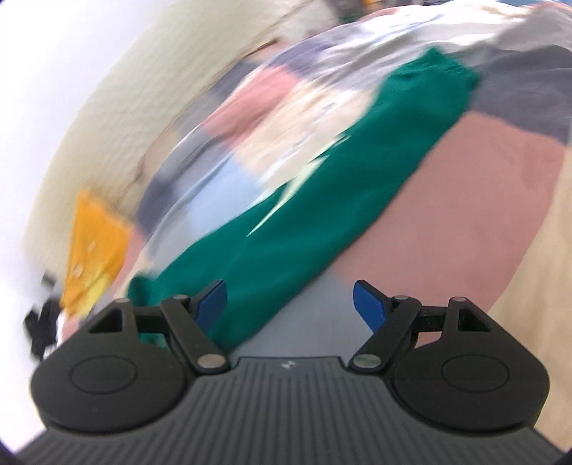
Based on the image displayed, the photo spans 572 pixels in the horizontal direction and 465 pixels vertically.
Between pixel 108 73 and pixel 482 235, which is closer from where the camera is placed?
pixel 482 235

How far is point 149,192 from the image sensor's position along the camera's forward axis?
0.68m

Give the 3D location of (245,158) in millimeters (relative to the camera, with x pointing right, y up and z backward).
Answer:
(-105, 140, -567)

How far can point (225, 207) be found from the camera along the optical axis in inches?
19.53

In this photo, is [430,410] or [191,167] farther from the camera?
[191,167]

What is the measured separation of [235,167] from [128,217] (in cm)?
68.2

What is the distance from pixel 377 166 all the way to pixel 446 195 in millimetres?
79

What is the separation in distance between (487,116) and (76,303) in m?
1.42

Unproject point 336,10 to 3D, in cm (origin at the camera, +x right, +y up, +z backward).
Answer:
(18.3, 89.4, -84.2)

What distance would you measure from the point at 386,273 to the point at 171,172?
0.62m

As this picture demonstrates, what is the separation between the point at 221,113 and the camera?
0.62 m

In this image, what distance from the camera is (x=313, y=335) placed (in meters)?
0.22

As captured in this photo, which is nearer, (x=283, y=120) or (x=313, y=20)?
(x=283, y=120)

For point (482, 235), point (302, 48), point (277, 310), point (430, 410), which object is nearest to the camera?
point (430, 410)

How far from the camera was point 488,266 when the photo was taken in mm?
154

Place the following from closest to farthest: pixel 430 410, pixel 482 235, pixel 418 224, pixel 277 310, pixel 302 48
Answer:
pixel 430 410
pixel 482 235
pixel 418 224
pixel 277 310
pixel 302 48

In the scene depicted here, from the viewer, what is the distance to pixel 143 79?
765 mm

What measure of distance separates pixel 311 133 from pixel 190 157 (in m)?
0.35

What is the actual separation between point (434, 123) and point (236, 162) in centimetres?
43.8

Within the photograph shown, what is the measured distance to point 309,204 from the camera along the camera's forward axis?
277 mm

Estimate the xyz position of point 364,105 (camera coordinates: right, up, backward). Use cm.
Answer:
(11.2, 18.4, -37.8)

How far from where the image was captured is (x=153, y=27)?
685 mm

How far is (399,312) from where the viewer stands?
0.266 feet
